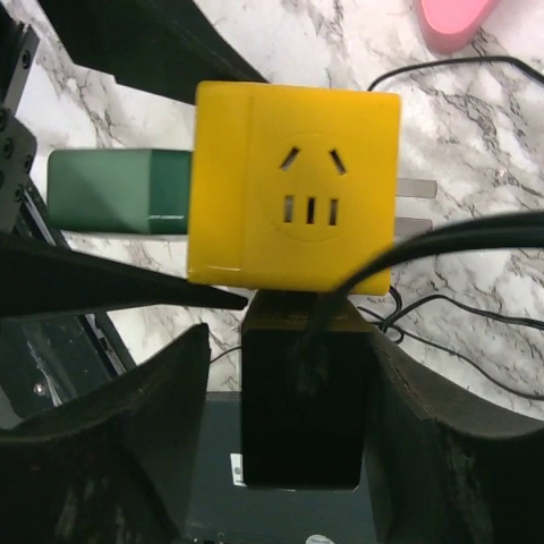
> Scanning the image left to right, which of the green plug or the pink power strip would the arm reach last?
the pink power strip
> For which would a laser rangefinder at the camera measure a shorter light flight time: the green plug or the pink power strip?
the green plug
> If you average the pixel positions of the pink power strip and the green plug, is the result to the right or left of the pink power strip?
left
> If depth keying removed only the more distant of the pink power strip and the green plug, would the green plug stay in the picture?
yes
